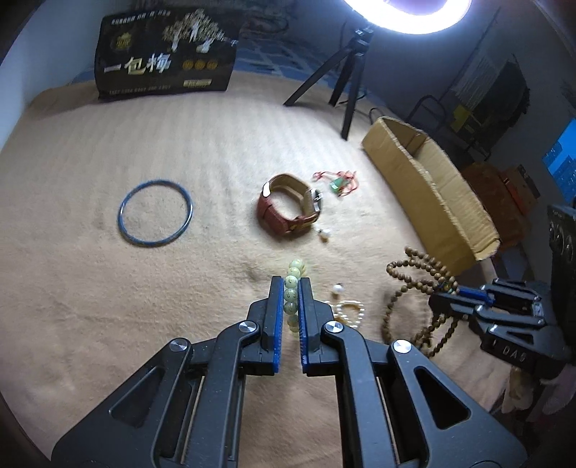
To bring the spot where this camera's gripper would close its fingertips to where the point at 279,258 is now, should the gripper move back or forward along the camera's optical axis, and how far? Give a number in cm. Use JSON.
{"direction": "forward", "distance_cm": 5.6}

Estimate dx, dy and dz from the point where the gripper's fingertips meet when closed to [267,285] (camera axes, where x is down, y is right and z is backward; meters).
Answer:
(0.011, -0.017, -0.040)

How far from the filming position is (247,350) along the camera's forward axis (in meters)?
0.071

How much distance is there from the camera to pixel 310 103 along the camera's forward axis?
15.22 inches

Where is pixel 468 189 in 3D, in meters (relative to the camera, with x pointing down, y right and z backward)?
(-0.070, 0.331, -0.306)

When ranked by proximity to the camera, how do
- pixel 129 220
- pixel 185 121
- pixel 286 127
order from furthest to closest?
pixel 286 127 > pixel 185 121 > pixel 129 220

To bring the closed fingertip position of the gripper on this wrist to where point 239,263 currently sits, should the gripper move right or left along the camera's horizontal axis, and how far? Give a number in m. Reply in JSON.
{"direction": "left", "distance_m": 0.039}

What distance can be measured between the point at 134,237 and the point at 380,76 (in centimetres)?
205.0

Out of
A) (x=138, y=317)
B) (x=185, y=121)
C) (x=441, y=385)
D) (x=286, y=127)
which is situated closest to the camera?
(x=441, y=385)

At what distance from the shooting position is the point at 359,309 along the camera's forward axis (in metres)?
0.183

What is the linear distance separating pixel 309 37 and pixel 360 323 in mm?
1715

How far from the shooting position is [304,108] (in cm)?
36.6

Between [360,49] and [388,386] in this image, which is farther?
[360,49]

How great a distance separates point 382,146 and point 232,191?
227mm

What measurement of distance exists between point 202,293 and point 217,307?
0.015 m

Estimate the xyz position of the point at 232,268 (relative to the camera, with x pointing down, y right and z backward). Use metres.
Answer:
(0.032, -0.044, -0.169)

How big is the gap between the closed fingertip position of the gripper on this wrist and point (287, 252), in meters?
0.063

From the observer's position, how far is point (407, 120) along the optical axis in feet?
5.403

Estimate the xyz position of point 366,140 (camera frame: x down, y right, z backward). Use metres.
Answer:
(-0.141, 0.127, -0.327)

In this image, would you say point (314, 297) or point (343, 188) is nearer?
point (314, 297)

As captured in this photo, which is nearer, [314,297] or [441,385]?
[441,385]

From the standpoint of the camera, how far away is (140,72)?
0.217 metres

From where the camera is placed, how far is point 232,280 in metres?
0.163

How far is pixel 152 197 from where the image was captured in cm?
17.7

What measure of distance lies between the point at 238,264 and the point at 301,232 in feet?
0.225

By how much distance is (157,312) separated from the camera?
13.0 centimetres

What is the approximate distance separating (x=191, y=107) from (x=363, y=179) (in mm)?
270
